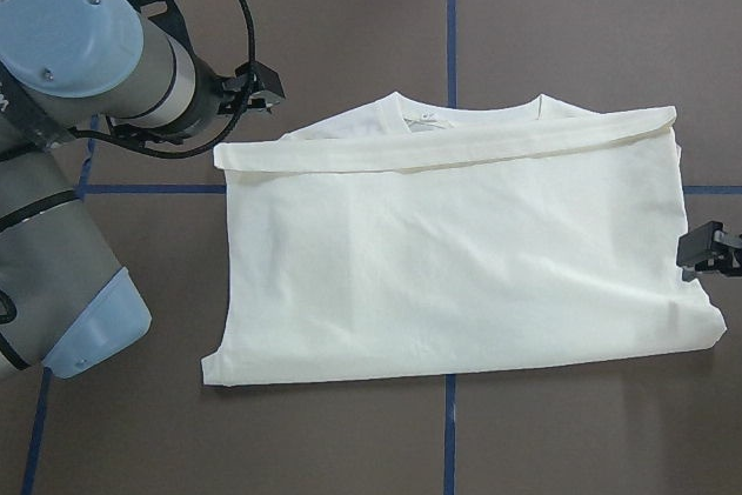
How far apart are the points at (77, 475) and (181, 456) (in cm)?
10.0
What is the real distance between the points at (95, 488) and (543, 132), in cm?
58.1
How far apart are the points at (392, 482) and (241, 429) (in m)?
0.157
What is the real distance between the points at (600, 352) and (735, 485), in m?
0.180
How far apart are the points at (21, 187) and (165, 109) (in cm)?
12.3
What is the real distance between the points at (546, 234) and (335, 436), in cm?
30.1
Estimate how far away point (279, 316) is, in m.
0.825
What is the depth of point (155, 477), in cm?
78.8
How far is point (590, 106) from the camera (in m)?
0.934
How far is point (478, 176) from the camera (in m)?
0.897
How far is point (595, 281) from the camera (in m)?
0.837
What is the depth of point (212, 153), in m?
0.897
